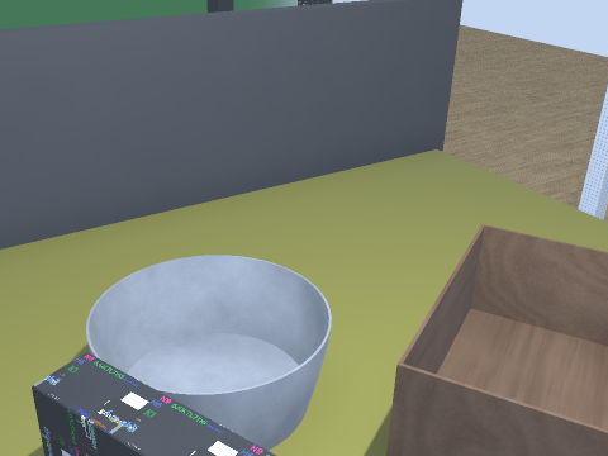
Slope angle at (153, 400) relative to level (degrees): 0 deg
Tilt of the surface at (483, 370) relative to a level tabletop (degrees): 0 deg
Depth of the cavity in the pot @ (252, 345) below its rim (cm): 6.3 centimeters
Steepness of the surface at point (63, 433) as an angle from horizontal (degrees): 90 deg
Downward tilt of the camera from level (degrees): 27 deg
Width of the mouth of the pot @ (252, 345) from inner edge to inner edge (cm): 15.5 centimeters
